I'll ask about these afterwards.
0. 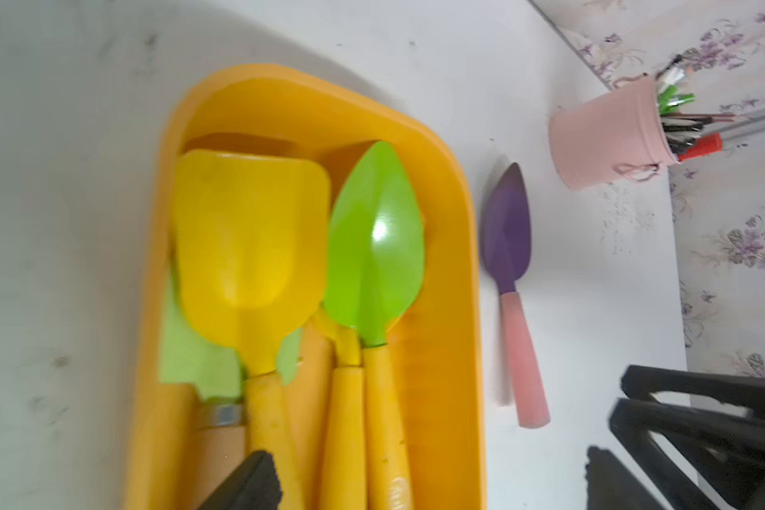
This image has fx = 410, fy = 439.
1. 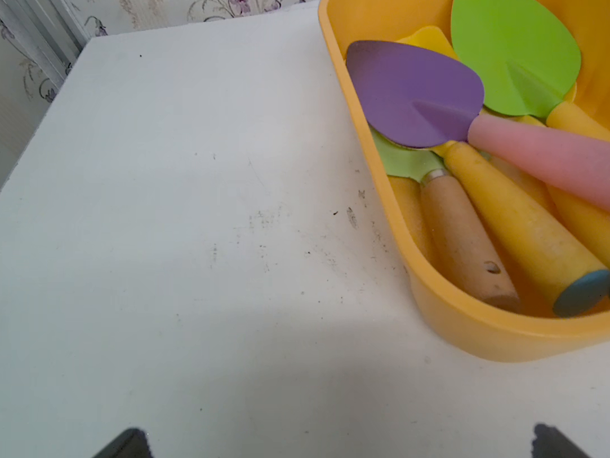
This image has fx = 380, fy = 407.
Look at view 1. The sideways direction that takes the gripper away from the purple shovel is left.
